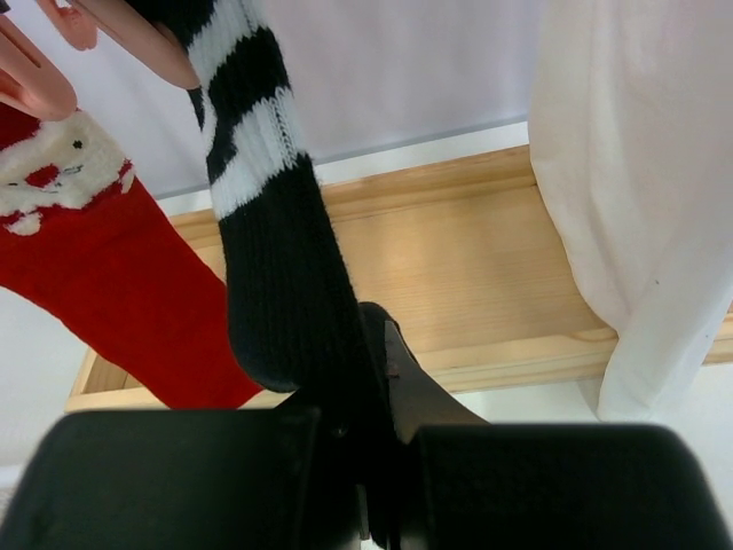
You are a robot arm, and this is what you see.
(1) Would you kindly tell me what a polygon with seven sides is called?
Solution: A heptagon
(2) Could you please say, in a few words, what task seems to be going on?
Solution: Handling socks hung from clips
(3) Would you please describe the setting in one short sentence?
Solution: A shallow wooden tray rests on a white surface in front of a pale backdrop.
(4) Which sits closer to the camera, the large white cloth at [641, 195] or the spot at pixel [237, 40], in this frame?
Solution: The spot at pixel [237, 40], it seems.
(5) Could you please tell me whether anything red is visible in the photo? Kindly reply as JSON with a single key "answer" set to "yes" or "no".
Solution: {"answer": "yes"}
